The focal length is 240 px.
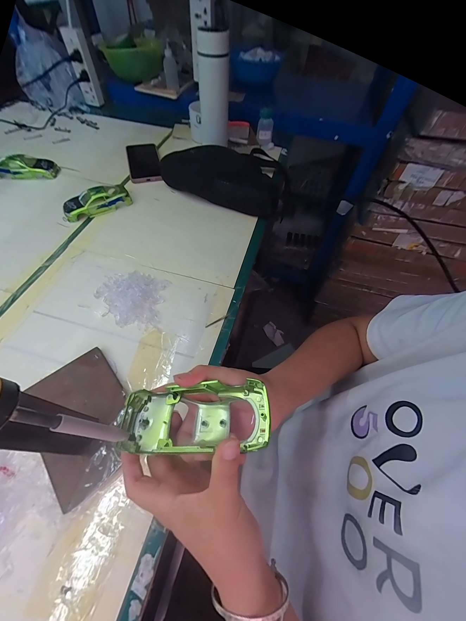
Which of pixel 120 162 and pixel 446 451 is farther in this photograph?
pixel 120 162

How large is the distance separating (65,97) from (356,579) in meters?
1.14

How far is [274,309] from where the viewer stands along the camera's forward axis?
130.3cm

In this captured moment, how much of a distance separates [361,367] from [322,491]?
169 mm

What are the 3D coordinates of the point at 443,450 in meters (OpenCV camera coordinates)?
(0.165, 0.110, 0.187)

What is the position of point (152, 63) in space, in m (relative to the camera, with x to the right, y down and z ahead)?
(-0.254, -0.776, 0.751)

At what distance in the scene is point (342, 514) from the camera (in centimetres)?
23.7

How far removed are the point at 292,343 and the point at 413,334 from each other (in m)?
0.97

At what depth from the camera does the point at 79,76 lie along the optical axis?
26.90 inches

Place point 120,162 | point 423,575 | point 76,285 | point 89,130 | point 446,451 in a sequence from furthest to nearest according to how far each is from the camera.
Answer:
1. point 89,130
2. point 120,162
3. point 76,285
4. point 446,451
5. point 423,575

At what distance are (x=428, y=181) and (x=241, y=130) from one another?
1.708 ft

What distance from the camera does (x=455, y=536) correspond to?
0.16 meters

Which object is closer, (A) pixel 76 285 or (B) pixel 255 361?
(A) pixel 76 285

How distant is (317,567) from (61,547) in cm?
25.3

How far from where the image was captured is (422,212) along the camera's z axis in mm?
699

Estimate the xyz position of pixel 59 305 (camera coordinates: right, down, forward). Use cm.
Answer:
(-27.1, -0.9, 37.3)

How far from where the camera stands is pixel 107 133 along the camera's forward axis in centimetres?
66.9

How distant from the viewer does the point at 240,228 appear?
480 mm

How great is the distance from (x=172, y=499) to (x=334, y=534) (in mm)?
177

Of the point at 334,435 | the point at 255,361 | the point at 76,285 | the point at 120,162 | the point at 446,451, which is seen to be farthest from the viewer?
the point at 255,361

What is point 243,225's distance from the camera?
1.595 feet

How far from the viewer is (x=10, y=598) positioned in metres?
0.21

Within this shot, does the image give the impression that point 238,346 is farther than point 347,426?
Yes
